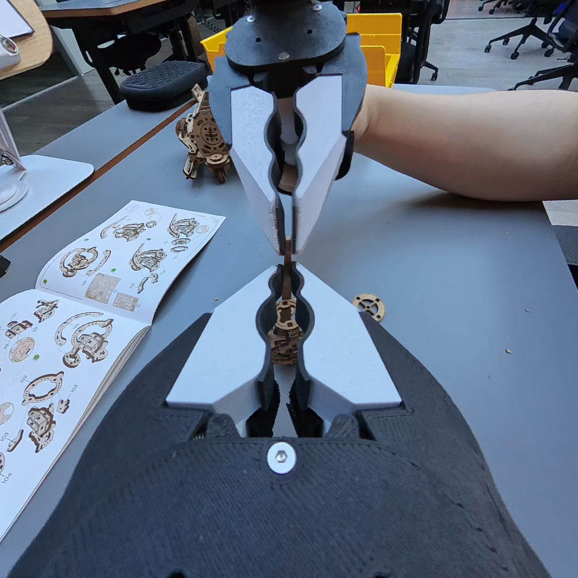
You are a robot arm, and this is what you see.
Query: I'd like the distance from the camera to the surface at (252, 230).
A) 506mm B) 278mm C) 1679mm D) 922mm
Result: B)
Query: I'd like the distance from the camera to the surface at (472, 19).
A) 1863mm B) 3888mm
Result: B)
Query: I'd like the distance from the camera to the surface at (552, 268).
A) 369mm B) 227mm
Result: B)
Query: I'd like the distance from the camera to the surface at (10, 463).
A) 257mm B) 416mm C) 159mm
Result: C)
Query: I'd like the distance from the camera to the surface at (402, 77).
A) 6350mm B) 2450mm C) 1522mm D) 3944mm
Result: C)
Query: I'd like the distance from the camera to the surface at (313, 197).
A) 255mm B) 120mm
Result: B)
